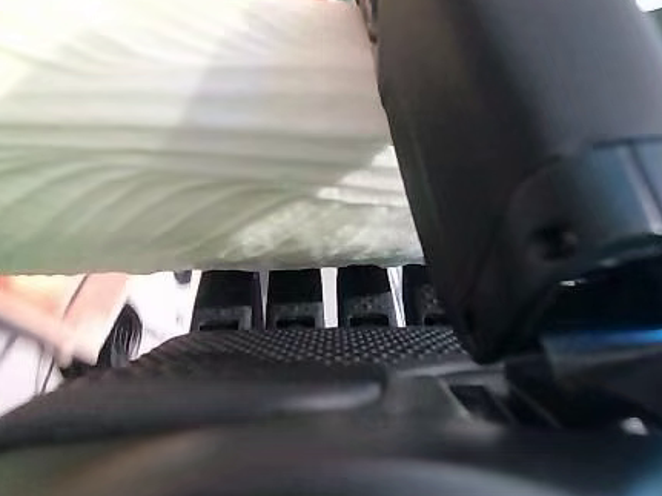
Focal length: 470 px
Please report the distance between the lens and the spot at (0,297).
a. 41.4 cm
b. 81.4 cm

a. 41.4 cm

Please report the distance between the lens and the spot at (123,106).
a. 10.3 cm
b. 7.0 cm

a. 10.3 cm

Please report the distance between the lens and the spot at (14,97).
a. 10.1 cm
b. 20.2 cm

a. 10.1 cm

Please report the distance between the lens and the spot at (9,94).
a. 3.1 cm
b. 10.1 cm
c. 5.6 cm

b. 10.1 cm

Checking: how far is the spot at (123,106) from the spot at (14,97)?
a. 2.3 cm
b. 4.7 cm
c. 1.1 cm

a. 2.3 cm

